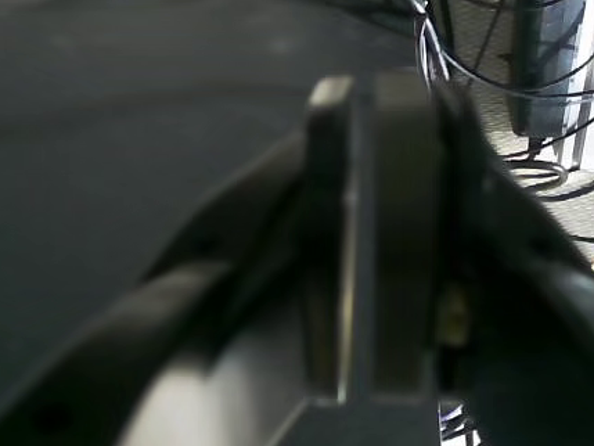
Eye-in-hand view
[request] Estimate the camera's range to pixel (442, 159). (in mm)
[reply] Around 98mm.
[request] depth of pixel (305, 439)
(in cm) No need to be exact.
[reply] Close to 28cm.
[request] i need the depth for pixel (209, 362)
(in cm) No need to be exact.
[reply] Estimated at 8cm.
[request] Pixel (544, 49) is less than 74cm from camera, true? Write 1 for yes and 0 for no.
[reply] 1
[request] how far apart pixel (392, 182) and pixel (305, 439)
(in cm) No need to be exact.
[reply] My estimate is 20cm.
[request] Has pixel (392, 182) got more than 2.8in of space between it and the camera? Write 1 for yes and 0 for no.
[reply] 1
